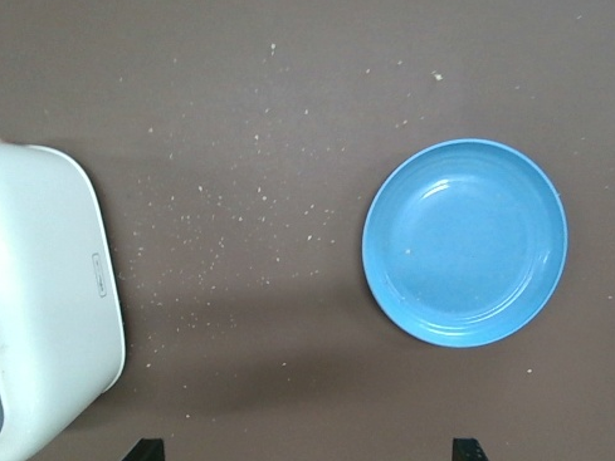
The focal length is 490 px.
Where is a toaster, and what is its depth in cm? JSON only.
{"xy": [22, 310], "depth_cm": 30.1}
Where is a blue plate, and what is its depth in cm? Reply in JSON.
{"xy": [465, 241], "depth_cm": 47.6}
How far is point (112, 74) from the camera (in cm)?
42.8
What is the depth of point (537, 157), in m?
0.478
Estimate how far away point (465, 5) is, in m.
0.450
